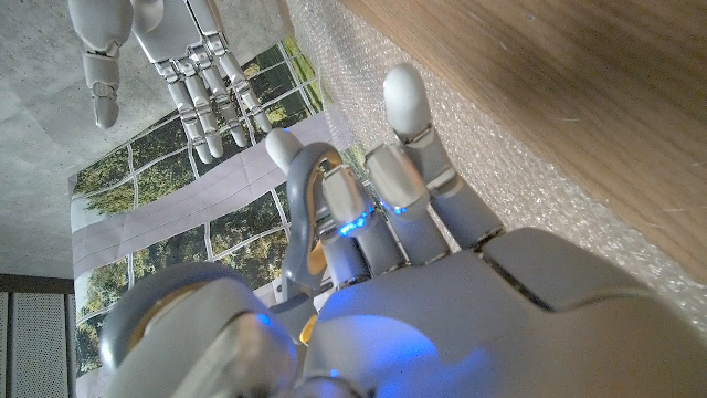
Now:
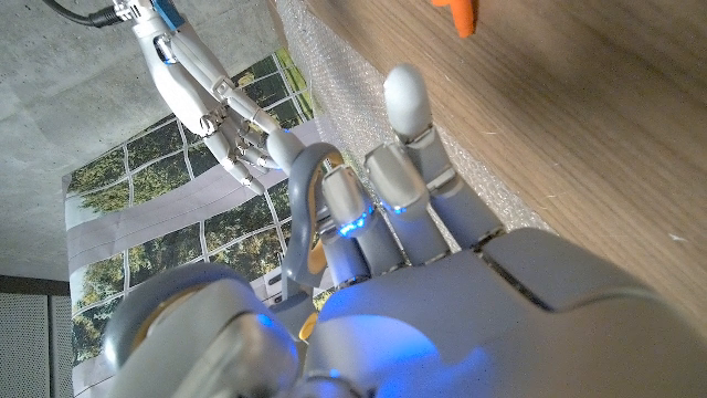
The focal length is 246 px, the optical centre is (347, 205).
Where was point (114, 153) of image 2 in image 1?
[118, 152]
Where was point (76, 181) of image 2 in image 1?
[82, 182]
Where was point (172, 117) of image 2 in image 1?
[176, 114]
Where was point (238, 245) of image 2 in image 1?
[244, 249]
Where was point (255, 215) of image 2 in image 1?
[262, 215]
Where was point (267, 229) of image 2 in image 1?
[275, 231]
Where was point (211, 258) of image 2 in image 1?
[217, 262]
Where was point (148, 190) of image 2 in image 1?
[153, 190]
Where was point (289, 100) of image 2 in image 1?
[297, 91]
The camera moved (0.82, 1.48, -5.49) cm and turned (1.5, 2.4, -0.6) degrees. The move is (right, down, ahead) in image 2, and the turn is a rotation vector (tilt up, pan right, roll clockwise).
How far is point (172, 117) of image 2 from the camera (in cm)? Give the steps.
Match in image 1: (176, 114)
Lens distortion: small, but non-square pixels can throw off triangulation
Depth ≈ 91.0 cm
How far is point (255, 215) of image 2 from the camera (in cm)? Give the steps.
Match in image 1: (262, 215)
Lens distortion: small
With the camera's turn undone = (262, 215) rotated by (-1.5, -2.4, 0.6) degrees = (250, 221)
Parallax in y = 221 - 215 = 6 px, too small to triangulate
Depth ≈ 71.6 cm
